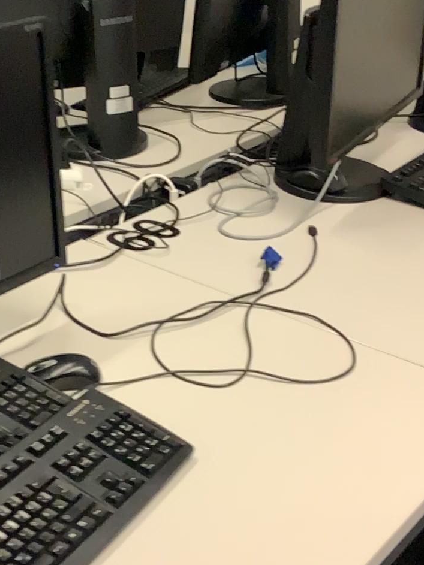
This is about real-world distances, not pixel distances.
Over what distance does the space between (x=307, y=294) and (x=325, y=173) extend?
1.32ft

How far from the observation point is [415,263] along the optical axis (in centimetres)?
171

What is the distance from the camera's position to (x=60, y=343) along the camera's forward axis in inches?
55.1

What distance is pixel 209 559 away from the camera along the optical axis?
103 centimetres

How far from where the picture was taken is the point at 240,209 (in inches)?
75.8

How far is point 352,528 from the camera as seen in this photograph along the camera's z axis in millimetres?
1092

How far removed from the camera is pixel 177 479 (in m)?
1.14

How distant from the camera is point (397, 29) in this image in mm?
2079

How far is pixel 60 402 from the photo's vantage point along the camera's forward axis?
120 centimetres

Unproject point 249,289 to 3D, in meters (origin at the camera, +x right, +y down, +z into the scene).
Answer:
(0.06, 0.01, 1.59)

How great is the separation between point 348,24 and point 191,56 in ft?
2.25

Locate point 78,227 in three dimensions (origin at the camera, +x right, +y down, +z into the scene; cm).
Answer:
(-25, -11, 182)

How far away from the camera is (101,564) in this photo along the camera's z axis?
1006 mm

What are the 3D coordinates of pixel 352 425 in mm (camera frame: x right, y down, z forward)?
(181, 185, 1264)
